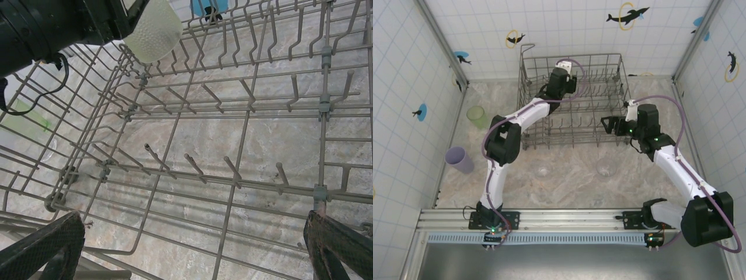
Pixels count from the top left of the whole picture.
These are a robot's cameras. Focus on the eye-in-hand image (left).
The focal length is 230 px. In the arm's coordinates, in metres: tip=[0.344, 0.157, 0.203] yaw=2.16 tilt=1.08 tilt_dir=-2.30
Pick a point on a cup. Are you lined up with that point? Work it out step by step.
Cup: at (154, 30)
Where the gripper would land if it went straight down: (269, 261)
Offset right in the picture ≈ -0.068 m
Offset up in the picture ≈ 0.247 m
Picture right, in the arm's axes = (cos(yaw), sin(yaw)) = (cos(2.16), sin(2.16)) = (-0.556, 0.831)
Picture up, in the arm's axes = (-sin(yaw), cos(yaw)) = (-0.831, -0.556)
Move = offset right × picture right + offset up × picture up = -0.068 × (-0.556, 0.831) + 0.247 × (-0.831, -0.556) = (-0.167, -0.194) m
New position = tip + move = (0.344, 0.157) + (-0.167, -0.194) = (0.177, -0.037) m
Length of the move = √((-0.167)² + (-0.194)²) = 0.256 m
Lined up (within 0.02 m)? 0.256 ≥ 0.02, so no
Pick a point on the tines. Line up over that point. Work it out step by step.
Tines: at (232, 170)
Where the gripper would land if it went straight down: (269, 261)
Offset right in the picture ≈ -0.023 m
Offset up in the picture ≈ 0.102 m
Picture right, in the arm's axes = (cos(yaw), sin(yaw)) = (cos(2.16), sin(2.16)) = (-0.556, 0.831)
Picture up, in the arm's axes = (-sin(yaw), cos(yaw)) = (-0.831, -0.556)
Move = offset right × picture right + offset up × picture up = -0.023 × (-0.556, 0.831) + 0.102 × (-0.831, -0.556) = (-0.072, -0.076) m
New position = tip + move = (0.344, 0.157) + (-0.072, -0.076) = (0.272, 0.081) m
Length of the move = √((-0.072)² + (-0.076)²) = 0.105 m
Lined up before moving (within 0.02 m)? 0.105 ≥ 0.02, so no
